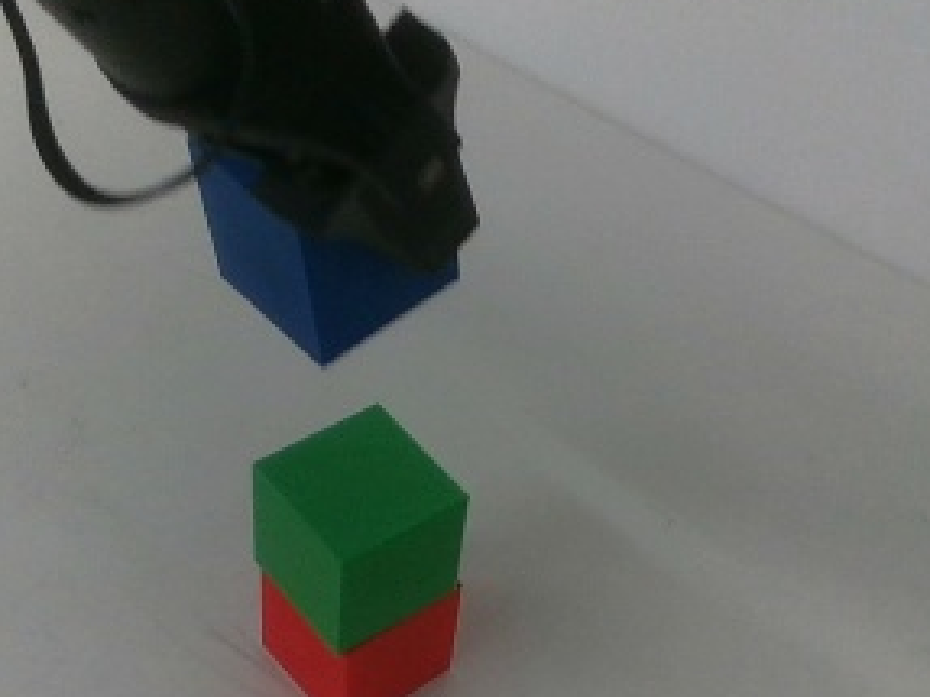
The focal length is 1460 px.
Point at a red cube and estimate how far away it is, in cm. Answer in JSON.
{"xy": [354, 656], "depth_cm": 48.4}
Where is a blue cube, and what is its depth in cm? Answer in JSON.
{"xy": [309, 260], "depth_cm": 36.0}
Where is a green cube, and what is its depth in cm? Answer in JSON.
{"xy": [361, 510], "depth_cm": 45.4}
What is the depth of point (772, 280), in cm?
70.7
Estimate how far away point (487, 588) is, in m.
0.565
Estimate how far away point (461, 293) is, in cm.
68.4
